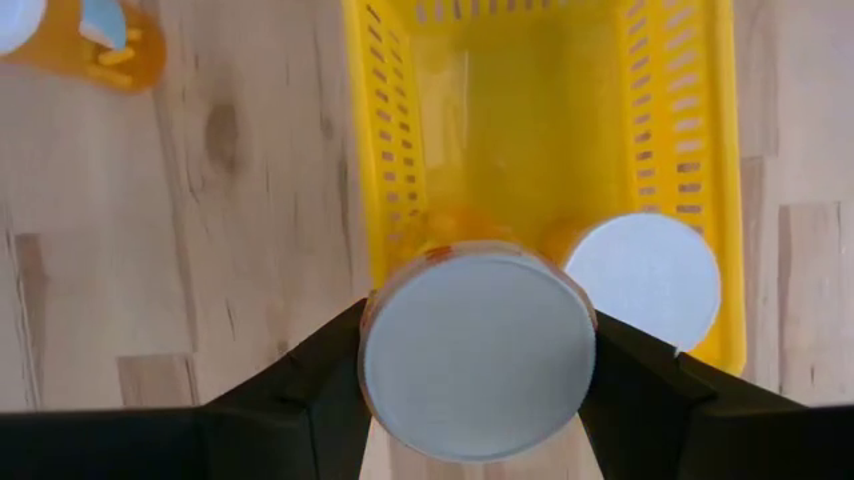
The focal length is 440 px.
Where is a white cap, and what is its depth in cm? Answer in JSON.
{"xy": [642, 264], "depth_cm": 12.2}
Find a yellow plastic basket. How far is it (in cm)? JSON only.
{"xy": [547, 106], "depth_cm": 18.5}
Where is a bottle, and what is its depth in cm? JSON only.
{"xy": [87, 39], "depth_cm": 15.9}
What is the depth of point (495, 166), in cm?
18.9
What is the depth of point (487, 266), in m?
0.078
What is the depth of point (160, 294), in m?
0.207
